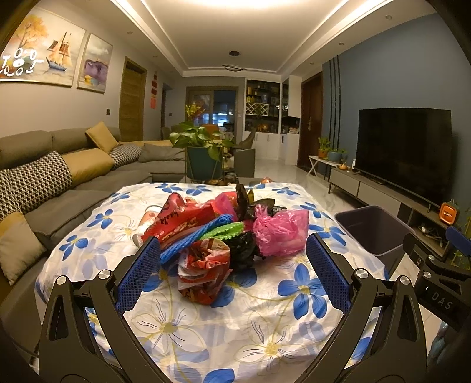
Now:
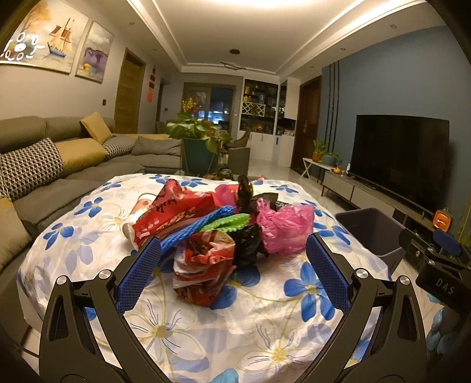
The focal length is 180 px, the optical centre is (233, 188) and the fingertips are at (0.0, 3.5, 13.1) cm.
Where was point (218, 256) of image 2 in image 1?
[214, 261]
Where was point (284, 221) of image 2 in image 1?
[276, 227]
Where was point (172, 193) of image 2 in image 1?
[175, 205]
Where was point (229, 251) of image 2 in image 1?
[224, 256]
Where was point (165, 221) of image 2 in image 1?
[169, 231]
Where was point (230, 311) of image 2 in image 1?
[228, 309]
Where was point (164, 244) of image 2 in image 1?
[168, 252]
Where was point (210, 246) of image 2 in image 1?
[208, 252]
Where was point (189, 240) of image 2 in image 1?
[191, 247]
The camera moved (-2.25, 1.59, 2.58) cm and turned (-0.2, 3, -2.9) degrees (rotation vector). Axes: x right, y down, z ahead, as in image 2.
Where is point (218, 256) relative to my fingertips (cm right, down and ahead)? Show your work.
Same point in image 1: (214, 261)
Lens distortion: small
Corrected for the turn = (214, 261) rotated by (0.2, -3, 2.9) degrees = (201, 260)
Shift in x = 201 - 218 = -17 px
Pixels from centre = 201 - 233 = -32 px
Depth = (focal length * move right - pixels from centre * move ahead) / shift = (180 * (-2.25) - (-32) * 2.58) / (-17) = (-405 - (-82.56)) / (-17) = -322.44 / (-17) = 19.0 cm
Right of the camera ≈ -1.7 cm
Down from the camera ≈ 7.4 cm
Offset = (right, down, depth) - fingertips = (-1.7, 7.4, 19.0) - (0.0, 3.5, 13.1) = (-1.7, 3.9, 5.9) cm
Would closing now pinch that exact spot? no
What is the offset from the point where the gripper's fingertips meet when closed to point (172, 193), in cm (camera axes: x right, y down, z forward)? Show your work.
Same point in image 1: (175, 205)
Lens distortion: small
Corrected for the turn = (175, 205) rotated by (0.2, -3, 2.9) degrees = (164, 201)
Shift in x = 164 - 172 = -8 px, too small to triangulate
Depth by eye ≈ 25.1 cm
Right of the camera ≈ -9.0 cm
Down from the camera ≈ 0.7 cm
Offset = (right, down, depth) - fingertips = (-9.0, 0.7, 25.1) - (0.0, 3.5, 13.1) = (-9.0, -2.8, 12.0) cm
Would closing now pinch that exact spot? no
